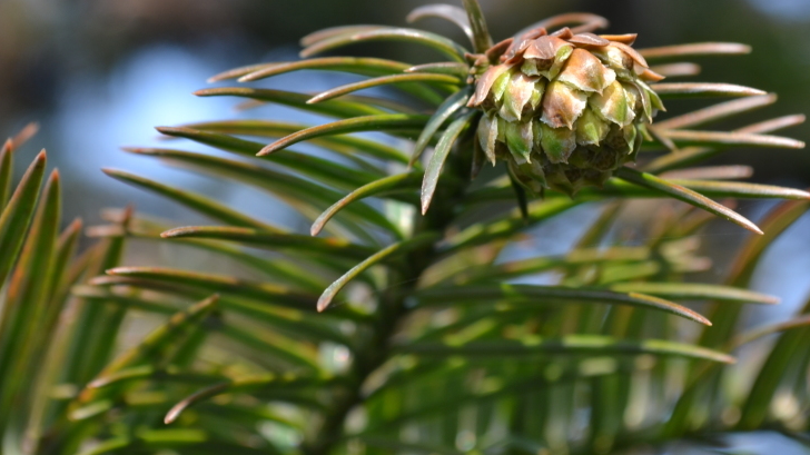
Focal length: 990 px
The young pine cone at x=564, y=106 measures 20 mm across.
